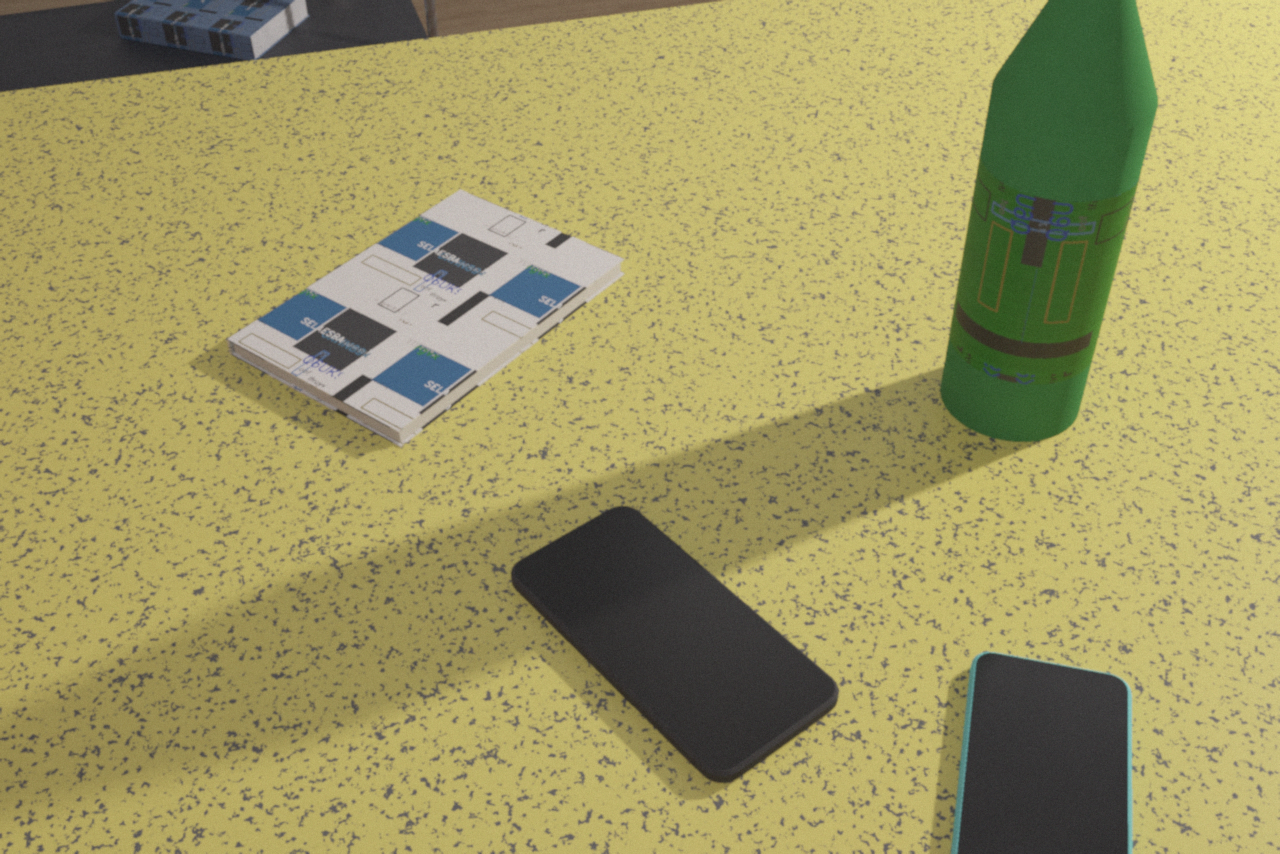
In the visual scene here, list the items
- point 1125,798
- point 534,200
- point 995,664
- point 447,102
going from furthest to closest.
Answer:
point 447,102
point 534,200
point 995,664
point 1125,798

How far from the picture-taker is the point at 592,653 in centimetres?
64.3

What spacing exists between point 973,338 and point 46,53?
1.525 m

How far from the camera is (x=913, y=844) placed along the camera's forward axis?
1.893ft

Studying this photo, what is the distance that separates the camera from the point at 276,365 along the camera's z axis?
0.795m

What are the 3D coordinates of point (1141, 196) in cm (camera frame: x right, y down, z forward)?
(33.2, -15.3, 94.2)

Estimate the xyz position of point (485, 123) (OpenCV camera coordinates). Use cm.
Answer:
(-11.1, -21.8, 102.1)

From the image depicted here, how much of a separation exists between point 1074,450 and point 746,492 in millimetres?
178

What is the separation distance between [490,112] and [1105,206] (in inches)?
19.98

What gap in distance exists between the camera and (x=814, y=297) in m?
0.859

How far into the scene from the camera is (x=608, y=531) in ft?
2.298

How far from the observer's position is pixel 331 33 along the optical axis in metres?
1.887

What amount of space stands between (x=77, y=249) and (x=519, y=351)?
12.12 inches

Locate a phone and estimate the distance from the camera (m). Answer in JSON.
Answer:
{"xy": [675, 642], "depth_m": 0.647}

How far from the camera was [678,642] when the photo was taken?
64.7 centimetres

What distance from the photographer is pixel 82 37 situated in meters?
1.883

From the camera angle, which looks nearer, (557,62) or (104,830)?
(104,830)
